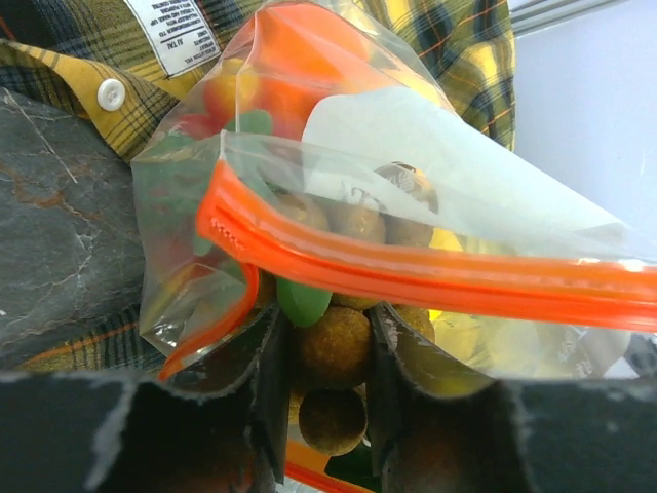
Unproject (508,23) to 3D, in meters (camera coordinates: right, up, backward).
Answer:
(0.236, 0.302, -0.538)

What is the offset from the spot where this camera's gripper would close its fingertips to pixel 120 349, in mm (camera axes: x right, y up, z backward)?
(-86, -24, -15)

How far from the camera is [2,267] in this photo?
0.14 m

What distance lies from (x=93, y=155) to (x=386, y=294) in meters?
0.15

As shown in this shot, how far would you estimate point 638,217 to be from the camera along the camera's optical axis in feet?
1.89

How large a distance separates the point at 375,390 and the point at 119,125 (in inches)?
5.88

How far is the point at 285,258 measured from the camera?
97 mm

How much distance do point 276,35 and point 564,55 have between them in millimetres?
665

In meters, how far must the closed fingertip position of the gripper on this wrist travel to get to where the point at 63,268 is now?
0.11

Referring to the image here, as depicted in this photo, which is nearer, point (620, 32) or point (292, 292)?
point (292, 292)

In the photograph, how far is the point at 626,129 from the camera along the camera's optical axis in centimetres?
59.2

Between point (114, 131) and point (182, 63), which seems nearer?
point (114, 131)

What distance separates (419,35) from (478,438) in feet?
1.62

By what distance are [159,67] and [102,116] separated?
5.0 cm

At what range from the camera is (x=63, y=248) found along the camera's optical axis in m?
0.16

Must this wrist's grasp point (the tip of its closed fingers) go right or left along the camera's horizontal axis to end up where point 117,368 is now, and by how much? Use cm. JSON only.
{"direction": "left", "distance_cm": 8.8}

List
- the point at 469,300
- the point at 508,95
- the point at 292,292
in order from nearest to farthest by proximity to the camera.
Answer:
1. the point at 469,300
2. the point at 292,292
3. the point at 508,95

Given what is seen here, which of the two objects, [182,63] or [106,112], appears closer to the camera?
[106,112]

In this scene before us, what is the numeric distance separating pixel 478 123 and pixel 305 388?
41.5cm

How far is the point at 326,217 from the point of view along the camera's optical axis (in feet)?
0.38

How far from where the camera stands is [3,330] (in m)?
0.14

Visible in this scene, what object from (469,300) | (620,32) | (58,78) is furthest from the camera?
(620,32)

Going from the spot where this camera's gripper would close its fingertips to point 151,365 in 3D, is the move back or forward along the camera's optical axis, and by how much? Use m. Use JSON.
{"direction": "forward", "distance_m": 0.028}

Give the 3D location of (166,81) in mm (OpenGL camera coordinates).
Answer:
(-83, 81, -196)

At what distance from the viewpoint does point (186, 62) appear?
0.674 feet

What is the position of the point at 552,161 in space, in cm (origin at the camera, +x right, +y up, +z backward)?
(35.4, 13.6, -64.6)

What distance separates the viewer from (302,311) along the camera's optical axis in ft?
0.38
